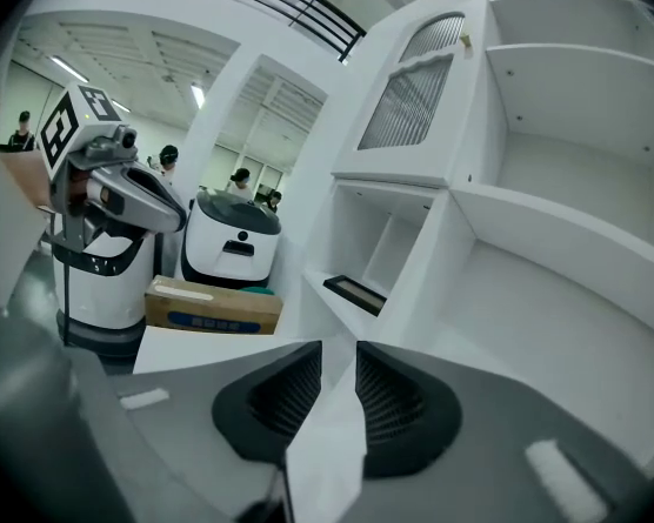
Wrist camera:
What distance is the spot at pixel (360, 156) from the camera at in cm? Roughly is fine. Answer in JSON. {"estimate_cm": 37}
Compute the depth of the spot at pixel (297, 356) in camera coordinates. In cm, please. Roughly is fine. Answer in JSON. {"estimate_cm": 9}
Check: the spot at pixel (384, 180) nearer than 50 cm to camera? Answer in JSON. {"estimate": true}
